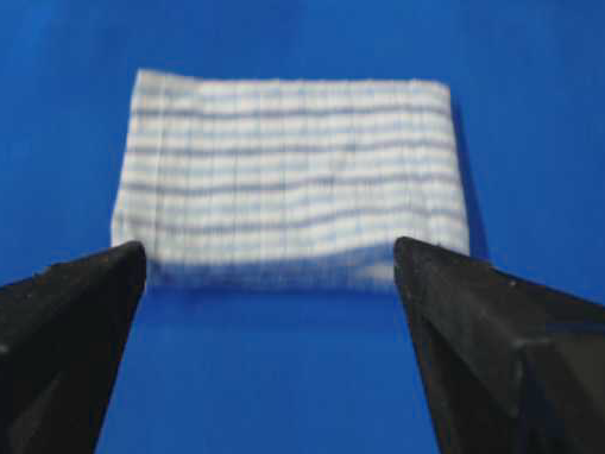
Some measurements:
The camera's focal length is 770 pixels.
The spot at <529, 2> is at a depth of 51.0 centimeters.
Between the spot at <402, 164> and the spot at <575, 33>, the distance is 16.7 centimeters.
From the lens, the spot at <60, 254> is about 38.3 centimeters away.
